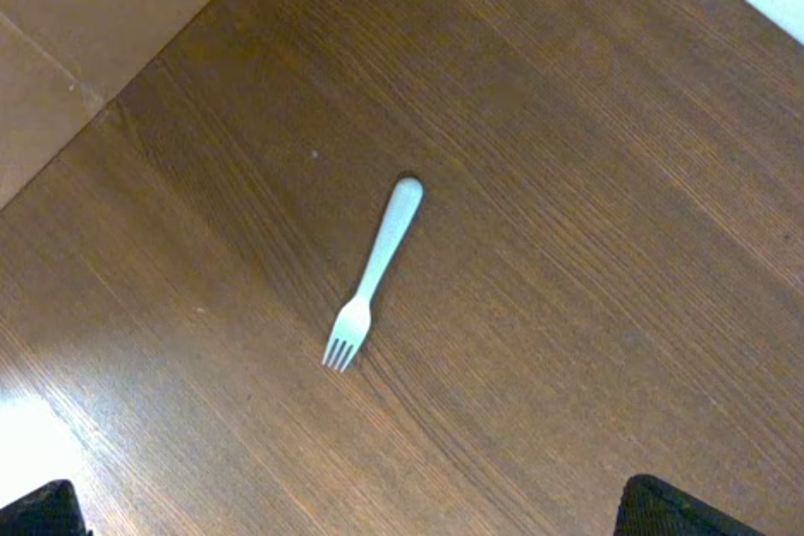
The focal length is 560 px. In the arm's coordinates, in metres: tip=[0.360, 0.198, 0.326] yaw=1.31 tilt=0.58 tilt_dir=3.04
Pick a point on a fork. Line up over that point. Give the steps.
Fork: at (353, 318)
Where the gripper would land: (398, 407)
Error right in the image: about -0.037 m
Error up in the image: about 0.068 m
Image right, in the arm's axes = (cos(yaw), sin(yaw)) = (cos(1.31), sin(1.31)) = (0.258, 0.966)
Image up, in the arm's axes = (-sin(yaw), cos(yaw)) = (-0.966, 0.258)
Move = error right * image right + error up * image up = -0.037 * (0.258, 0.966) + 0.068 * (-0.966, 0.258) = (-0.075, -0.018) m
Goal = tip + move = (0.360, 0.198) + (-0.075, -0.018) = (0.285, 0.180) m
Length of the move = sqrt((-0.075)^2 + (-0.018)^2) = 0.077 m
Lined up before the move (within 0.02 m)? 0.077 >= 0.02, so no
